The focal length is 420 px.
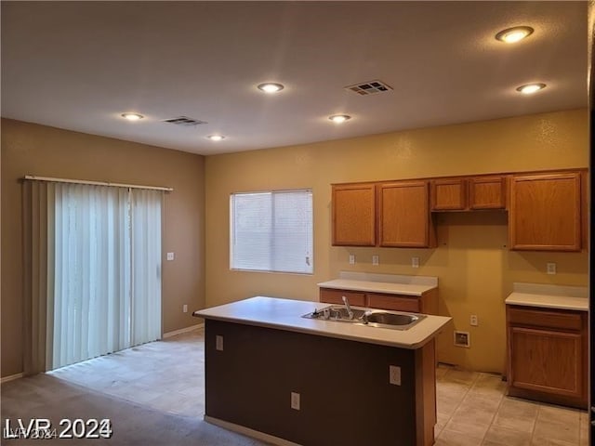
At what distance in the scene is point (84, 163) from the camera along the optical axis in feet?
15.7

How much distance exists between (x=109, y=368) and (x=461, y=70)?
442 centimetres

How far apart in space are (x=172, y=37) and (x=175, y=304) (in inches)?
170

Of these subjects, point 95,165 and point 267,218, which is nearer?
point 95,165

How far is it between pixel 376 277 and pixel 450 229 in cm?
101

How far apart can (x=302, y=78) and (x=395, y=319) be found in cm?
188

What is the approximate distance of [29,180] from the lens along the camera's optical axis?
427cm

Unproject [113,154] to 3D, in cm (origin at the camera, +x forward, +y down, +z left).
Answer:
(512, -83, 224)

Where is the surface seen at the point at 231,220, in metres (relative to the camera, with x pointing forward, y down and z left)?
(6.27, -0.03, 0.98)

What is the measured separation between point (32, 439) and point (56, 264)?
1.91m

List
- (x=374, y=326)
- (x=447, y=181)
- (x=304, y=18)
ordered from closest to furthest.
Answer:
(x=304, y=18)
(x=374, y=326)
(x=447, y=181)

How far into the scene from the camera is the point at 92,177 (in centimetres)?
486

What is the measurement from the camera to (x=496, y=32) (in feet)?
7.54

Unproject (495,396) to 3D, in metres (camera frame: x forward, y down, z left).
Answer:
(3.77, 1.55, -1.78)

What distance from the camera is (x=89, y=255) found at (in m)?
4.77

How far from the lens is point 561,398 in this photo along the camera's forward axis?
3.53m

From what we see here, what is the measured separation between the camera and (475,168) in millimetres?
4344

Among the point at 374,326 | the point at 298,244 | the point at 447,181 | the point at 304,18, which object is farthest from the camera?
the point at 298,244

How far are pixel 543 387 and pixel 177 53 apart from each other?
3.85 metres

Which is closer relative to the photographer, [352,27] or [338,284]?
[352,27]

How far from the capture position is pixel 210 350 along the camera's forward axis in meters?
3.31

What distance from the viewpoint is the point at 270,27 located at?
2240mm
